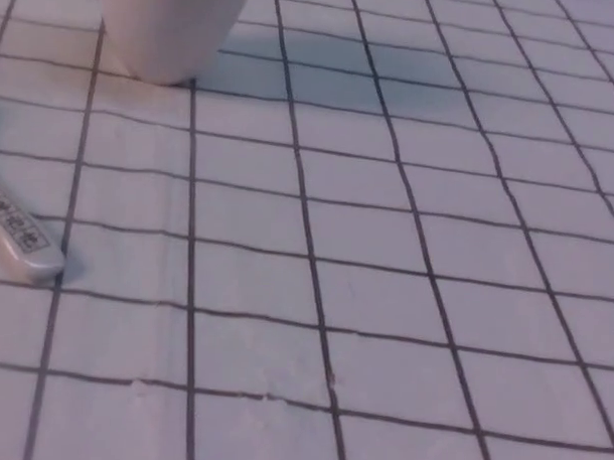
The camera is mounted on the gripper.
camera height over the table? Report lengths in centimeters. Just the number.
22.0
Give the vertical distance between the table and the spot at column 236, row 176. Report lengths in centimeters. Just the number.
0.0
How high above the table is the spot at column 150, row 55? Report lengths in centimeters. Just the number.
1.7
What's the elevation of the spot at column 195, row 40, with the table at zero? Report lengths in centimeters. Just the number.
2.9
